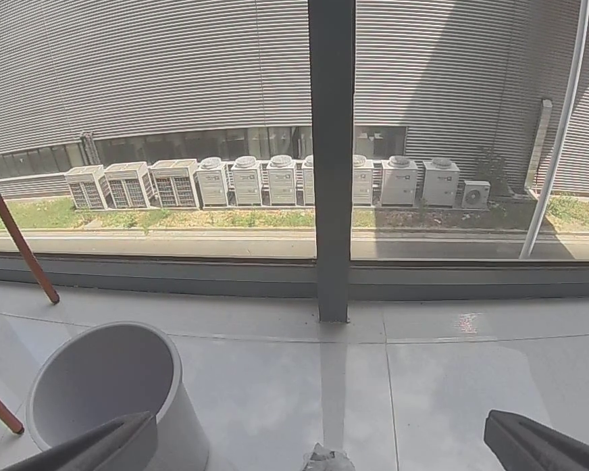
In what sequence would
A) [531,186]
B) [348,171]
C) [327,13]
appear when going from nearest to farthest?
[327,13] < [348,171] < [531,186]

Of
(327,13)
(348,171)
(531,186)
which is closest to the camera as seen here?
(327,13)

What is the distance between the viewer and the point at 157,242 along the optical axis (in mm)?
956

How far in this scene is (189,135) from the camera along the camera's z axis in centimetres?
77.5

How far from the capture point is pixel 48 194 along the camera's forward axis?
3.065ft

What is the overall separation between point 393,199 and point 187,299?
0.575 metres

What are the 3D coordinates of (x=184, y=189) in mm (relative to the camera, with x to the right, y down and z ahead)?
(-272, -113, 853)

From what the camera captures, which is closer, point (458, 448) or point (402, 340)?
point (458, 448)

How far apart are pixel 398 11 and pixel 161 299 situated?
86.5 centimetres

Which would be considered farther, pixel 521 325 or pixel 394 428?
pixel 521 325

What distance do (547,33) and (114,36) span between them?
91.5cm

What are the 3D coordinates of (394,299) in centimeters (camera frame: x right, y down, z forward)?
(24.3, 15.7, 83.2)

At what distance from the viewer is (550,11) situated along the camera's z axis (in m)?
0.527

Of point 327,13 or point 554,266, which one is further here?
point 554,266

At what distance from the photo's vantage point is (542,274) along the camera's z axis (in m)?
0.790

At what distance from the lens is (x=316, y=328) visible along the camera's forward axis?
0.777 m

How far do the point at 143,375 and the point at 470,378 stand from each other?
611 mm

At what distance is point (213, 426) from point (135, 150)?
64.7cm

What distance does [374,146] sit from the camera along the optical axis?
0.747 metres

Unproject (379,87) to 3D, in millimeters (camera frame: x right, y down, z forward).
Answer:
(170, -304, 677)

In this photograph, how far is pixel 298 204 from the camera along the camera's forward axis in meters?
0.825

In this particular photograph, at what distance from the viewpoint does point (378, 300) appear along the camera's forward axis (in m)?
0.837

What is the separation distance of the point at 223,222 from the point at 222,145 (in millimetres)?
202
